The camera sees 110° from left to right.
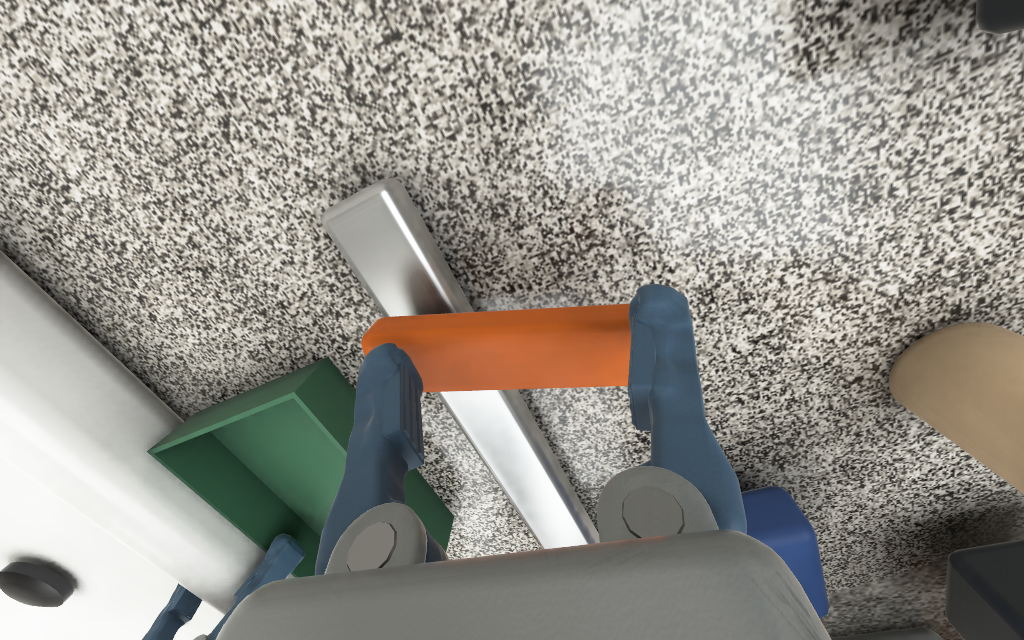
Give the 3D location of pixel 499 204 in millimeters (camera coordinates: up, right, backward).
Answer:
(56, -6, -175)

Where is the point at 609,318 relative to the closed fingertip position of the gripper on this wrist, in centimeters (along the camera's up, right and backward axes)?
(0.8, 3.5, -1.4)

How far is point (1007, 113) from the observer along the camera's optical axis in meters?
0.146

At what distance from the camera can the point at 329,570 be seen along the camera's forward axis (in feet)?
0.213

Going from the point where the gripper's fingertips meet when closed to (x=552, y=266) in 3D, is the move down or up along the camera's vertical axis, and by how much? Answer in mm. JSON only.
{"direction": "up", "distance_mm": 35}

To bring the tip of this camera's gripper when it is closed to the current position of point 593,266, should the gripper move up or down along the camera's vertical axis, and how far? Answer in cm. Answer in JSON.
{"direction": "up", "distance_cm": 3.4}

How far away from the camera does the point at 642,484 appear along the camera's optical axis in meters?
0.062

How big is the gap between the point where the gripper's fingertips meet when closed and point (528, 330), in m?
0.015

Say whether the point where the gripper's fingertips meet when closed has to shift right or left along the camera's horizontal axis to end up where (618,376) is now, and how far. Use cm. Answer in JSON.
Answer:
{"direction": "right", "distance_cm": 4.0}

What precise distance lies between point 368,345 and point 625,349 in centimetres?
10.0

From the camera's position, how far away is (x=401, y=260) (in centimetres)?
16.8

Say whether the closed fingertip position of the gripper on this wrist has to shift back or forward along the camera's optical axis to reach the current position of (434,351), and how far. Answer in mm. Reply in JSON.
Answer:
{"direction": "forward", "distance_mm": 19}

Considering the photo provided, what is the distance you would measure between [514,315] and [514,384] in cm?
2.8

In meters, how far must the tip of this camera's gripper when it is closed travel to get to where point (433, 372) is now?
0.044

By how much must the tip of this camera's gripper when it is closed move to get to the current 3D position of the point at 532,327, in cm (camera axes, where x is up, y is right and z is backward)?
(0.4, 0.6, -1.4)

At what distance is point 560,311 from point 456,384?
5.2 cm

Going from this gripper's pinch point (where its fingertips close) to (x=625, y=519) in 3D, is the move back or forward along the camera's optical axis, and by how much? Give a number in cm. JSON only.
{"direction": "back", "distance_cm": 6.5}

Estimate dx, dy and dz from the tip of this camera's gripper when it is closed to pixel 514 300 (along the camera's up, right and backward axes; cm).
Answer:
(1.8, -0.1, -7.5)

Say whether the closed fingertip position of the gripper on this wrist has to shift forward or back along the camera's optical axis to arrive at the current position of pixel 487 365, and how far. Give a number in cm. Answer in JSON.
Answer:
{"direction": "forward", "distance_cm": 2.0}

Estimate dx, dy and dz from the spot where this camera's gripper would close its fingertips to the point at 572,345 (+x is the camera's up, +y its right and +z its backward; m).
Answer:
(-0.003, 0.021, -0.014)
